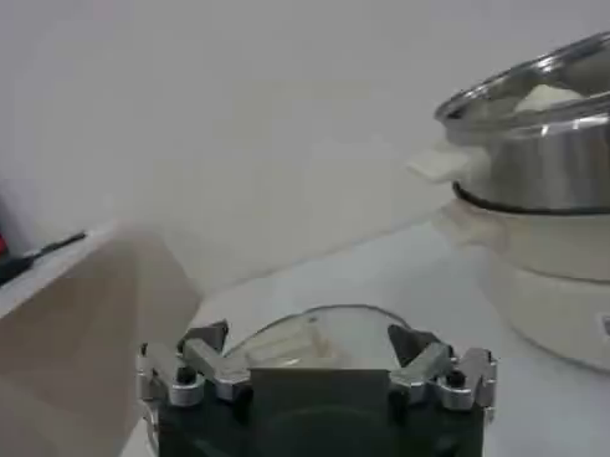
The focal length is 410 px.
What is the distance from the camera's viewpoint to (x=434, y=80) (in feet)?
2.156

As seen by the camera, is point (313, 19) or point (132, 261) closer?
point (313, 19)

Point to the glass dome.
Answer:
(311, 342)

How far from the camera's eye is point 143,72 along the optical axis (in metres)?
0.703

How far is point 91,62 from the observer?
2.327ft

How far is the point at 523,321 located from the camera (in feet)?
1.155

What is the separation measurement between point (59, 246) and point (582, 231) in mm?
737

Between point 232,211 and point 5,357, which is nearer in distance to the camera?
point 232,211

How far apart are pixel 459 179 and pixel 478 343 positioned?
182 millimetres

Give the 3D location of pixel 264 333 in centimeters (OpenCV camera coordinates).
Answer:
(-5.8, 14.8, 57.4)

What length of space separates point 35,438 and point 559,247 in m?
1.181

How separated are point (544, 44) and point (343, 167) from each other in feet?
1.158

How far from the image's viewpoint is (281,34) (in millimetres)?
661

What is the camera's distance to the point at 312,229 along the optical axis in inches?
29.38

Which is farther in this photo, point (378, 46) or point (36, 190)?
point (36, 190)

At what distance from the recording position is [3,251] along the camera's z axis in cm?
79.5

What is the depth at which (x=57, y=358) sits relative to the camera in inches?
34.98

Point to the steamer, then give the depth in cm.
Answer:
[590, 162], 24.7 cm

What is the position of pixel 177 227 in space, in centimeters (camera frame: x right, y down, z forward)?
(-24.4, -0.1, 77.5)
